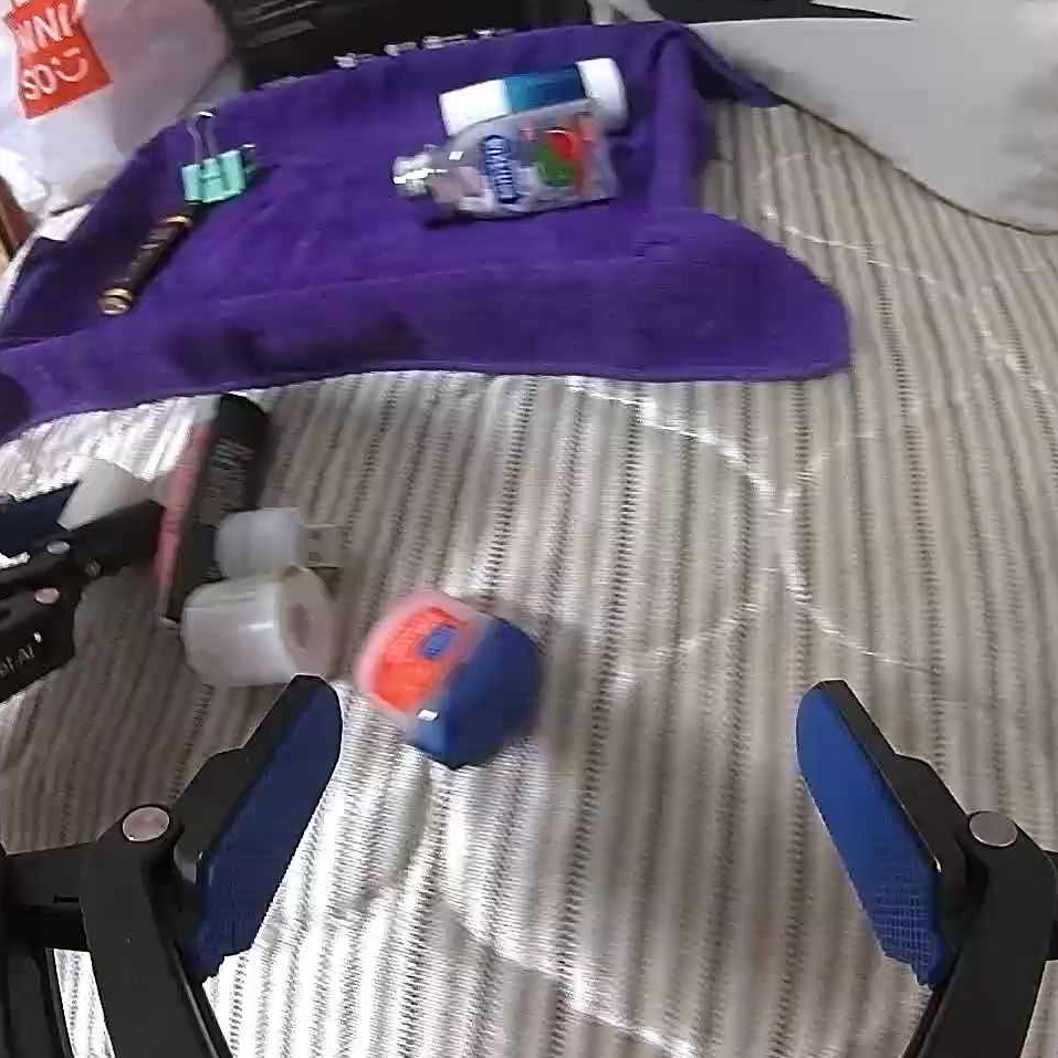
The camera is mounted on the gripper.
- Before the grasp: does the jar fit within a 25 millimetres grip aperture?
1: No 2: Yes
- 1
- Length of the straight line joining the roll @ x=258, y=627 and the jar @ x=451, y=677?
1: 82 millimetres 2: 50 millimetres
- 2
